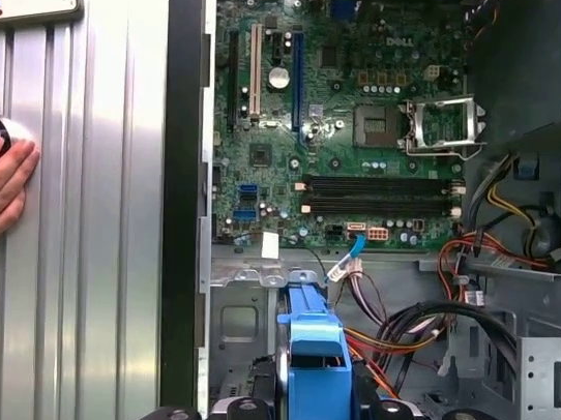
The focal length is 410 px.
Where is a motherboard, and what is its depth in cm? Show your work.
Position in the image: (314, 168)
Edges: (336, 245), (342, 2)
Size in pixels = √((342 - 336)² + (245 - 2)²) = 243 px
Actual size ≈ 24.0 cm
Distance from the camera = focal length · actual size / size in pixels = 410 · 24.0 / 243 = 40.5 cm
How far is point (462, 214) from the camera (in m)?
0.409
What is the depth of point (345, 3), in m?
0.397
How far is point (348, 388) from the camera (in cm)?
13.8
